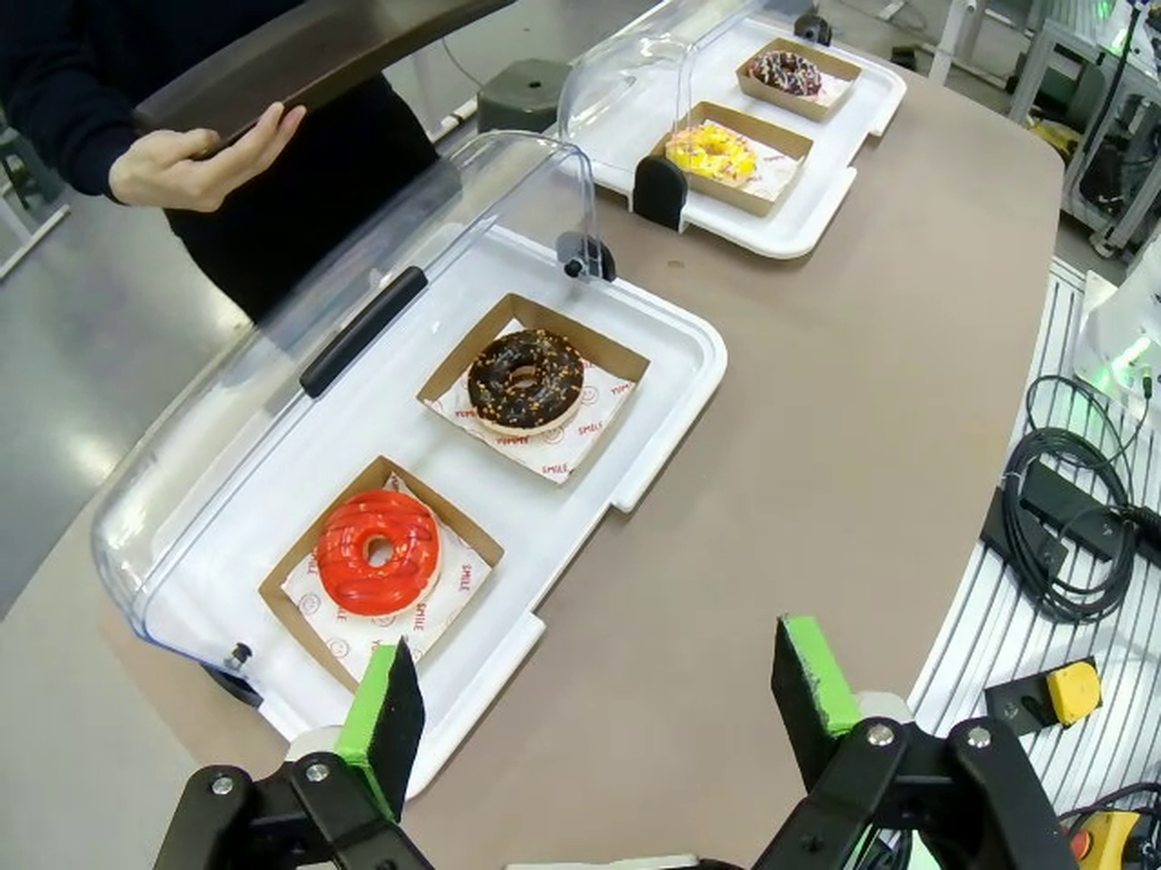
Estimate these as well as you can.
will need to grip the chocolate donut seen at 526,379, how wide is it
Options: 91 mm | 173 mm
91 mm
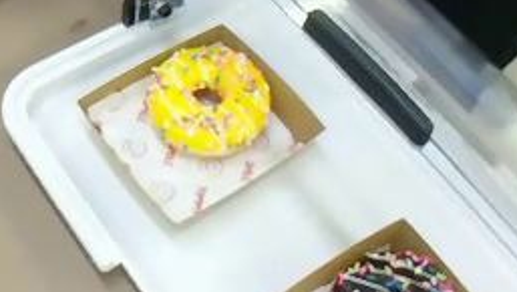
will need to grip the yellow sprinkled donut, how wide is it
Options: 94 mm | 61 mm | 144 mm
94 mm
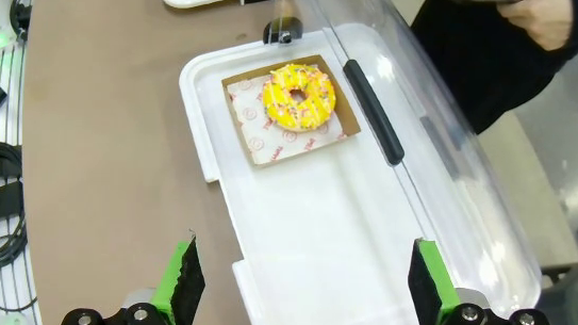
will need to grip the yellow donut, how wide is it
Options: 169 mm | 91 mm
91 mm
